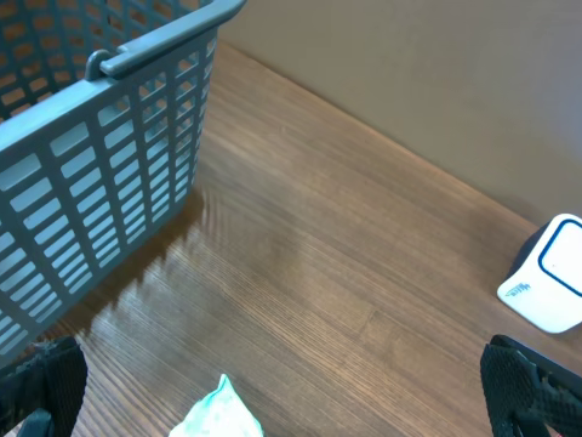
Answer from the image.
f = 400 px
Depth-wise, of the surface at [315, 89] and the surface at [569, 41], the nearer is the surface at [569, 41].
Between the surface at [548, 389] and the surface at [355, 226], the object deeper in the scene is the surface at [355, 226].
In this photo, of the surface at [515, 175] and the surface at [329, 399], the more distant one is the surface at [515, 175].
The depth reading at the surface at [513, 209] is 61.2 cm.
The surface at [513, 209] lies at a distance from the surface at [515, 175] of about 6.4 cm.
